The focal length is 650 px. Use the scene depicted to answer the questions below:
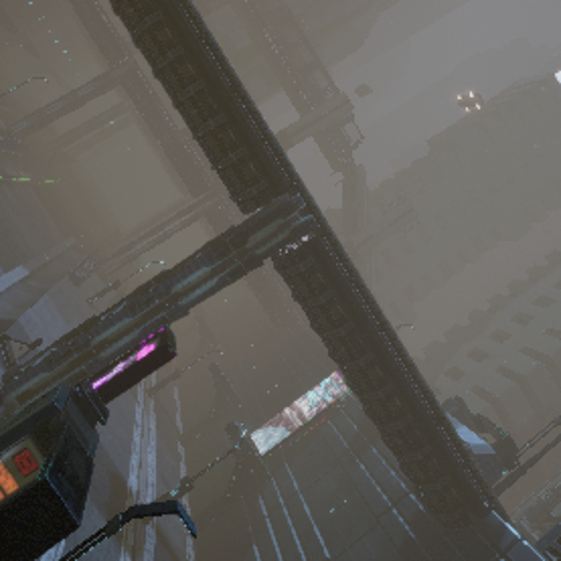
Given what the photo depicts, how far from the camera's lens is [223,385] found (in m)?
48.7

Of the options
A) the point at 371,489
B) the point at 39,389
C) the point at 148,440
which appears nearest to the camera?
the point at 39,389

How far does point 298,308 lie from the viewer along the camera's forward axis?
193 ft

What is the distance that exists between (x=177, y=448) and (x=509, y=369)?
31.2 meters

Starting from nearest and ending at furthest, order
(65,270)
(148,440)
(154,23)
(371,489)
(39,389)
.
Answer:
(154,23) < (39,389) < (371,489) < (148,440) < (65,270)

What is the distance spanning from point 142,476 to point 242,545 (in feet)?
19.0

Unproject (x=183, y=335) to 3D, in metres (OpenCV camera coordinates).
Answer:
(-10.98, 5.53, 78.18)

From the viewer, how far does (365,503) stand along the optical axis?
100 feet

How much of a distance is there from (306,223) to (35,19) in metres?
60.7

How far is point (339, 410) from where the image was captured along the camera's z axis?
1552 inches

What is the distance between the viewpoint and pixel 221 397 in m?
48.8

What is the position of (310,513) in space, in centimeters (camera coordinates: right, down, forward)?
(156, 1048, 3312)

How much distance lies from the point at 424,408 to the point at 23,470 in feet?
43.8

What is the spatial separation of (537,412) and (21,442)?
53.0m

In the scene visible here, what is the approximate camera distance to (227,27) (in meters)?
74.8

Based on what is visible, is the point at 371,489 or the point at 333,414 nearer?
the point at 371,489

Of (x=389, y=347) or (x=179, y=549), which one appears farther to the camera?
(x=179, y=549)

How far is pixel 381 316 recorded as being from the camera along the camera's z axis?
76.2 feet

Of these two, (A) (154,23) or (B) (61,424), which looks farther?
(A) (154,23)

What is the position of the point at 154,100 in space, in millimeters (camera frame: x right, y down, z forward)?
(-10697, -15604, 54183)

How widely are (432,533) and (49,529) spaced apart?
17394 mm

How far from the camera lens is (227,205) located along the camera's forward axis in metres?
56.5

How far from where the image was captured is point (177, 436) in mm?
49132
